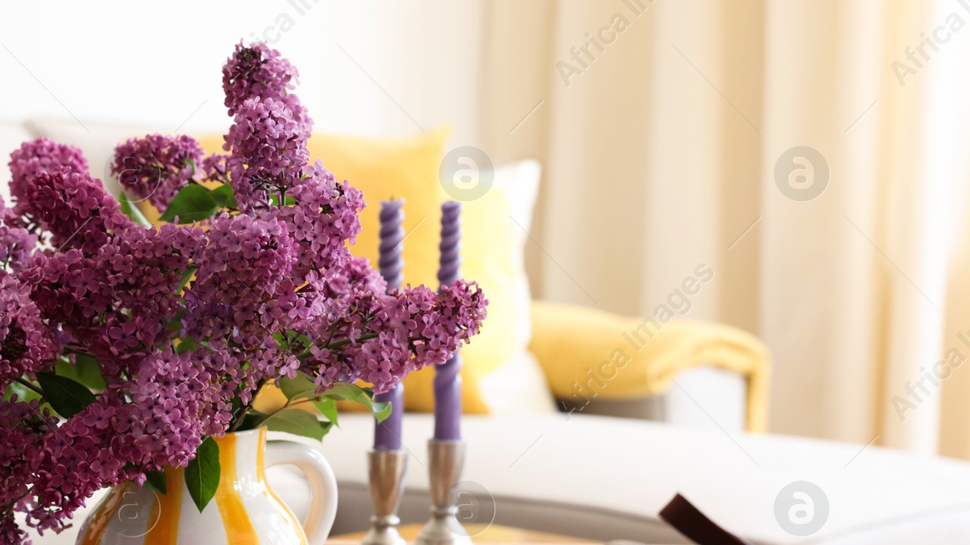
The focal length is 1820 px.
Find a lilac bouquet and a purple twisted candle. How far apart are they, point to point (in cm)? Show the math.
Lilac bouquet: at (125, 317), depth ~ 100.0 cm
Purple twisted candle: at (394, 283), depth ~ 131.9 cm
Difference in the image plane ~ 16.8 cm
Depth difference = 131.9 - 100.0 = 31.9 cm
Total distance = sqrt(difference in the image plane**2 + depth difference**2) = sqrt(16.8**2 + 31.9**2) = 36.1 cm
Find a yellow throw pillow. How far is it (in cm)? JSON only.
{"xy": [422, 244], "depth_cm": 227.1}
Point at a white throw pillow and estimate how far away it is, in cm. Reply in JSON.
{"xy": [523, 366], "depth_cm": 247.7}
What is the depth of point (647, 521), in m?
1.758
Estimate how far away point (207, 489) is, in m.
1.050
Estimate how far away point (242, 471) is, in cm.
108.7
